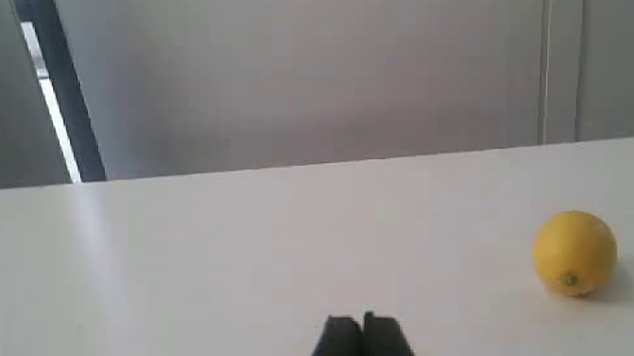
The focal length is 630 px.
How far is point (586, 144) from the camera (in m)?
0.74
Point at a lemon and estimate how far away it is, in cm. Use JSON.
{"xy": [575, 247], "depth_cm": 43.9}
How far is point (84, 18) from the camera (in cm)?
100.7
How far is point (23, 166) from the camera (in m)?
1.04
